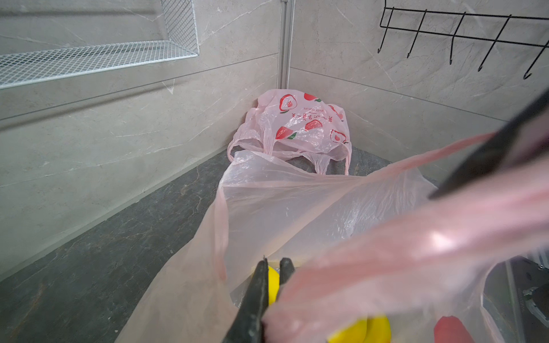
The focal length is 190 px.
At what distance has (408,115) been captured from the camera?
59.3cm

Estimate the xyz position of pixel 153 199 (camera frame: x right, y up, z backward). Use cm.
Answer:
(-29.0, -8.0, -46.3)

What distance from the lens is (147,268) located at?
34.6cm

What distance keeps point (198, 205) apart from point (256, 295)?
42.6 cm

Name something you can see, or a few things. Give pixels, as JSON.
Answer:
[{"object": "twisted handle strip", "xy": [416, 251]}]

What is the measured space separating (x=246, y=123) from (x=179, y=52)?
29.2 centimetres

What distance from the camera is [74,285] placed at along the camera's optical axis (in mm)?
321

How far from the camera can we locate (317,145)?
0.586m

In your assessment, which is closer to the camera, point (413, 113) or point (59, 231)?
point (59, 231)

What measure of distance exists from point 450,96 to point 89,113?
33.06 inches

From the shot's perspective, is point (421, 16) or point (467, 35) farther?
point (421, 16)

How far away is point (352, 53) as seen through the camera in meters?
0.610

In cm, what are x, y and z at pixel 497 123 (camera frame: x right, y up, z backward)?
(56.3, 9.5, -48.0)

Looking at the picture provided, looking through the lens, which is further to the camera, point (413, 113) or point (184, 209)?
point (413, 113)

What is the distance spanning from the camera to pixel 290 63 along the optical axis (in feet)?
2.483

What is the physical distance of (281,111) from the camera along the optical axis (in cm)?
62.7

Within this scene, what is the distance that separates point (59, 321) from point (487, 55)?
3.096 ft

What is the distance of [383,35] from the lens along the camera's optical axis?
541 millimetres
